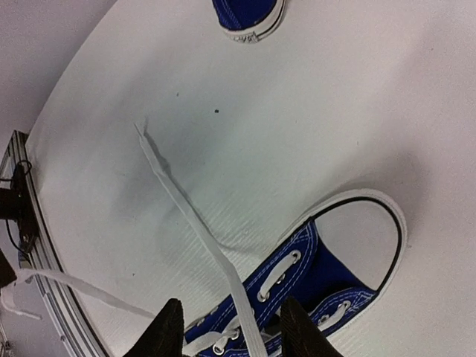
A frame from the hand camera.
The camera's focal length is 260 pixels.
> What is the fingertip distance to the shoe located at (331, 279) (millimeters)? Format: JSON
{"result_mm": 85}
